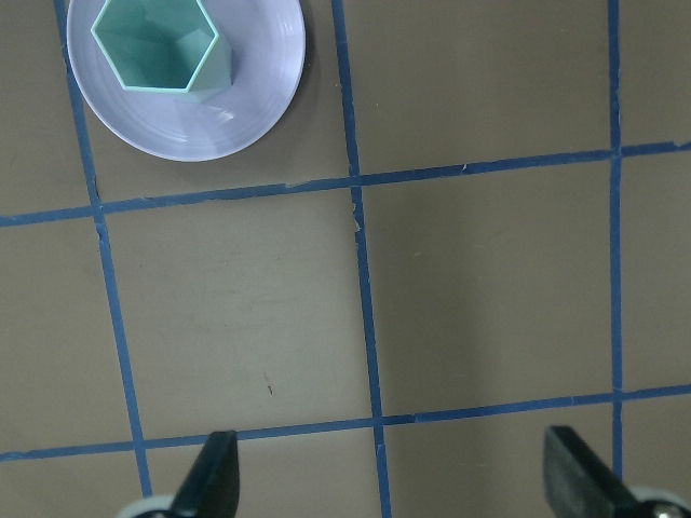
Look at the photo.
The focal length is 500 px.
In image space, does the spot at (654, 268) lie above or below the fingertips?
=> above
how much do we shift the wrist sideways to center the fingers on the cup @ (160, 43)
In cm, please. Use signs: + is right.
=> -17.5
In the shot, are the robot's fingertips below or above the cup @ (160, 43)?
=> below
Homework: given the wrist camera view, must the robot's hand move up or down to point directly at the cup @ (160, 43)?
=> up
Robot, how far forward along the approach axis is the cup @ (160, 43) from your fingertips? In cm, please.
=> 29.1
